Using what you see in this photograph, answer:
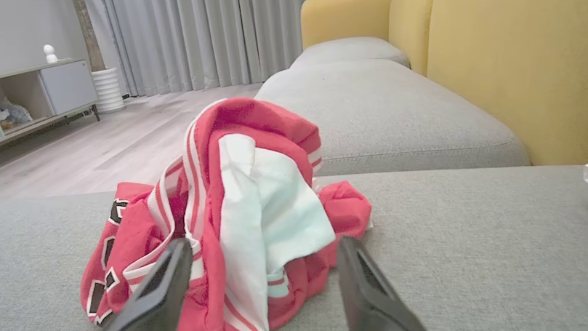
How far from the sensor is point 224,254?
0.196 metres

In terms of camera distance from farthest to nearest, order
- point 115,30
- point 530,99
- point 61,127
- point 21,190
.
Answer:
point 115,30 > point 61,127 > point 21,190 > point 530,99

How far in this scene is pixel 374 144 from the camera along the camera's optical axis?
25.13 inches

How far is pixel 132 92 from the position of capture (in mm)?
4031

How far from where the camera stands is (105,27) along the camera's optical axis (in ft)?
12.457

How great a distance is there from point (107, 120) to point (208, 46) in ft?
4.416

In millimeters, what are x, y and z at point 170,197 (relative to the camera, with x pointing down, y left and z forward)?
(22, 85, 239)

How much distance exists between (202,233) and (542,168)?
411mm

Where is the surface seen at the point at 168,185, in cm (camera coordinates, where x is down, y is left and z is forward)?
(1.4, 8.5, 23.9)

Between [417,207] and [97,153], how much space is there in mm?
2169

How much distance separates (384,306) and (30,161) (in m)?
2.597

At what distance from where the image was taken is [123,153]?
2017mm

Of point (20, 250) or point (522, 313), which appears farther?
point (20, 250)

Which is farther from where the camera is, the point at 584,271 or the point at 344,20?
the point at 344,20

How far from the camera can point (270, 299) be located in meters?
0.208

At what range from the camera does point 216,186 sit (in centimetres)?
21.4

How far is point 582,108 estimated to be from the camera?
1.818 ft

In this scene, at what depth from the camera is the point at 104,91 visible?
3201 millimetres

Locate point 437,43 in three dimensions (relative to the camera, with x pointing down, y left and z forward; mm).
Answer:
(-425, -505, 1393)

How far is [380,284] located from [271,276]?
123 mm

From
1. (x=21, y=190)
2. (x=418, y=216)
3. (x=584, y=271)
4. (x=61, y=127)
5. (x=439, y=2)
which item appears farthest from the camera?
(x=61, y=127)

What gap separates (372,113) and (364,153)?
0.137 m

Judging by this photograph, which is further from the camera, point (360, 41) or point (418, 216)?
point (360, 41)
